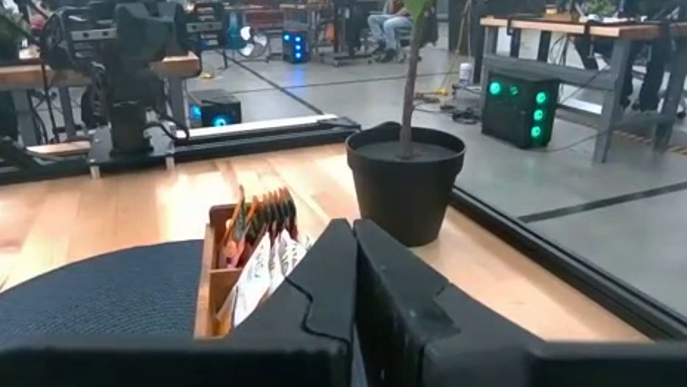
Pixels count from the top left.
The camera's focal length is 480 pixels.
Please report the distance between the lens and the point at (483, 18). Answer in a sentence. Looking through the camera, the point at (483, 18) is about 377.2cm away.
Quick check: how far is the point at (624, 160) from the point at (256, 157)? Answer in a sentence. The vector from the point at (624, 160) to the point at (256, 157) has a length of 318.0cm.
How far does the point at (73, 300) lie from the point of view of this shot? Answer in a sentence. The estimated depth of the point at (73, 300) from the camera is 39.6cm.
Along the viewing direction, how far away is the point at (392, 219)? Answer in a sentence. The camera is separated from the point at (392, 219) by 48.5cm.
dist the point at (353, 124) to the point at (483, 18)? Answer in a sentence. The Euclidean distance from the point at (353, 124) to the point at (483, 18) measures 336.0cm.
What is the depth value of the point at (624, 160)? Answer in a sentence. The point at (624, 160) has a depth from the camera of 324.7cm.
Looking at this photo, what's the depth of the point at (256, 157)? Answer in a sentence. In this image, the depth of the point at (256, 157) is roughly 74.8cm.
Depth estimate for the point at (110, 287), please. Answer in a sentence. From the lens, the point at (110, 287) is about 41.6cm away.
